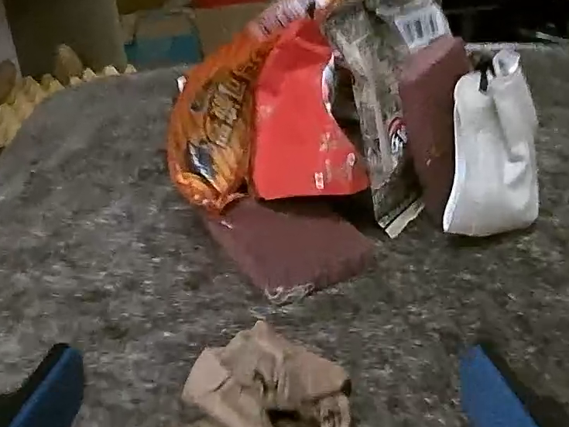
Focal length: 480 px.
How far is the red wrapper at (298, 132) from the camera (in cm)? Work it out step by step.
True size ≈ 7.5 cm
Endpoints: (276, 44), (314, 196)
Apparent size = √((314 − 276)² + (196 − 44)²) = 157 px
Distance = focal length × true size ÷ apparent size = 480 × 7.5 ÷ 157 = 22.9 cm
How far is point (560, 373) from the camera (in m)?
0.149
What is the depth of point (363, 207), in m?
0.255
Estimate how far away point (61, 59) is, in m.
0.754
